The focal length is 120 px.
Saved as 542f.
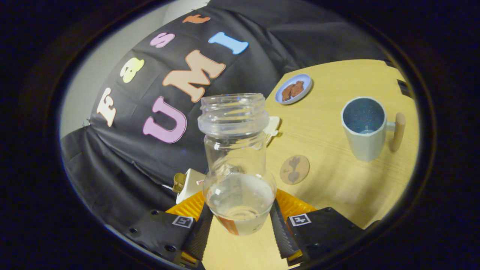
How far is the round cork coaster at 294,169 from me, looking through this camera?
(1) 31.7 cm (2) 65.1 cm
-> 1
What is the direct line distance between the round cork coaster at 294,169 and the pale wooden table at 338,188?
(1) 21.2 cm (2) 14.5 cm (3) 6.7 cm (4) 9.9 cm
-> 2
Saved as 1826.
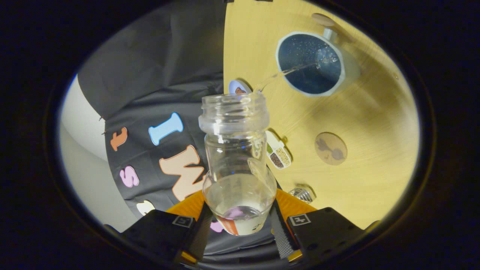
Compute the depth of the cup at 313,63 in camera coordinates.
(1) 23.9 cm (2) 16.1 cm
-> 2
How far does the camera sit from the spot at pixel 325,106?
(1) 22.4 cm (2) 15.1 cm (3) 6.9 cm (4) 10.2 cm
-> 1
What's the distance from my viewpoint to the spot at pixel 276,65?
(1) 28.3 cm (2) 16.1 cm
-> 1
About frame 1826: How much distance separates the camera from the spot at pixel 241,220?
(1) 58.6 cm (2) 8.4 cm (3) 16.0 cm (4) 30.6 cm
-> 2
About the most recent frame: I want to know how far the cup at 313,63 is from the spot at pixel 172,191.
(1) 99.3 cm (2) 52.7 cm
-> 1
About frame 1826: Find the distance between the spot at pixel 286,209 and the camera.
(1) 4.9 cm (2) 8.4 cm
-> 2
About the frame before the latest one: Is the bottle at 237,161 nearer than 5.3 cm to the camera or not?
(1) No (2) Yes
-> 1
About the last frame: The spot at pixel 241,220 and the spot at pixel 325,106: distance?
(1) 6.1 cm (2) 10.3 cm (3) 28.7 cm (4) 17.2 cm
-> 3
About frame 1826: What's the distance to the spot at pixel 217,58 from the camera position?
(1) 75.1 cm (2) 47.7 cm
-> 1
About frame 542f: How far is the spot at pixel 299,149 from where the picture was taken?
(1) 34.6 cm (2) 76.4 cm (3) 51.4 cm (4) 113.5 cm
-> 1
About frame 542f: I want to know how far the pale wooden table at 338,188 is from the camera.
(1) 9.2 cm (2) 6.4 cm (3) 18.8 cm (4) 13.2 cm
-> 3
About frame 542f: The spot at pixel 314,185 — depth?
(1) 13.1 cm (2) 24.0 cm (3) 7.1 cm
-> 2
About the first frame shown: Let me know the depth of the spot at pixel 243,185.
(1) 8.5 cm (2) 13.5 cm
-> 1
